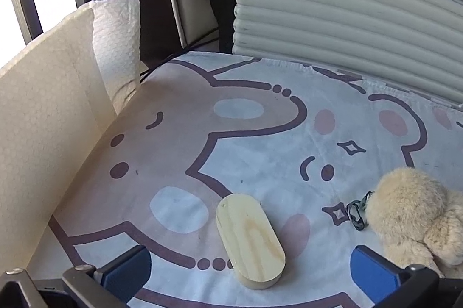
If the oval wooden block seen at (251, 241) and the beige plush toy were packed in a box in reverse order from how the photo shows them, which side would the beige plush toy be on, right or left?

Left.

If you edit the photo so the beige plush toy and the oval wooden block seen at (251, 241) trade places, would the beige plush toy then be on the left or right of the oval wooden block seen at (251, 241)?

Left.

